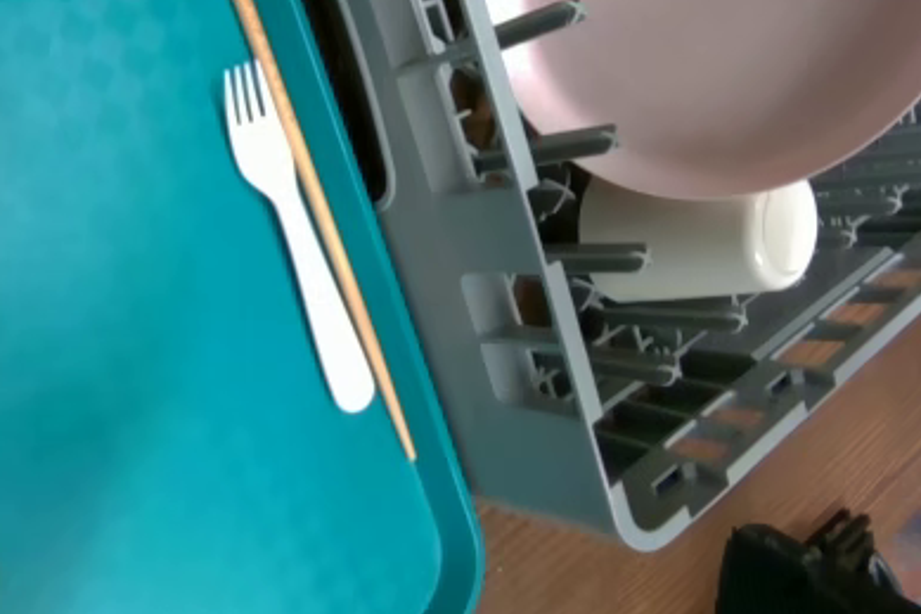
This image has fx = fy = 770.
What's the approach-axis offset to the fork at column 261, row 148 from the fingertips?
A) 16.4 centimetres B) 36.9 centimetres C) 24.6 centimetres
C) 24.6 centimetres
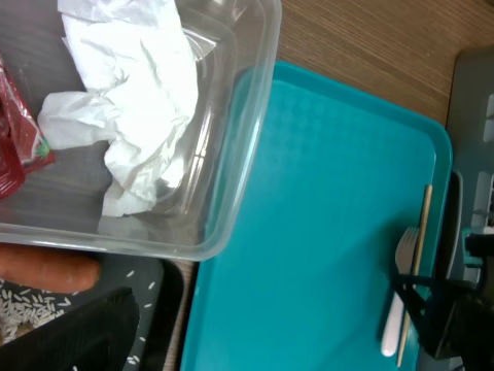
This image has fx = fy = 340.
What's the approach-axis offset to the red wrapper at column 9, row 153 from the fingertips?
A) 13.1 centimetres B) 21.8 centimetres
A) 13.1 centimetres
